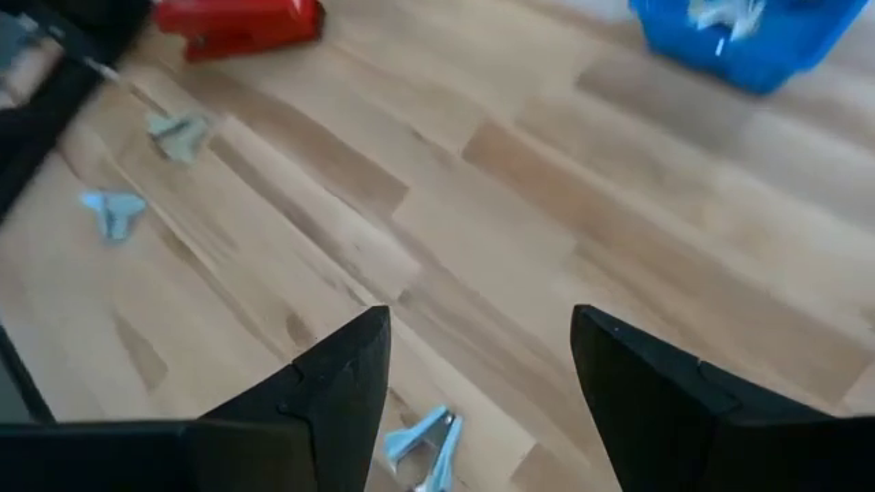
The blue basket at (x=803, y=25) is to the right of the end effector, true?
yep
how far in front of the tool tip is the blue basket at (x=803, y=25), along the approach
Give it in centimeters. No need to be exact.
23
